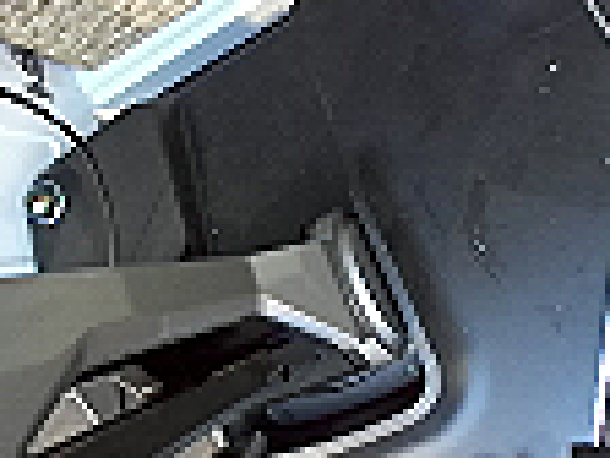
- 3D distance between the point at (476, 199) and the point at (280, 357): 22 cm
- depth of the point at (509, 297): 37 cm
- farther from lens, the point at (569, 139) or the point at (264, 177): The point at (264, 177)
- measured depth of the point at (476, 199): 39 cm
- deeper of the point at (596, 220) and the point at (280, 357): The point at (596, 220)
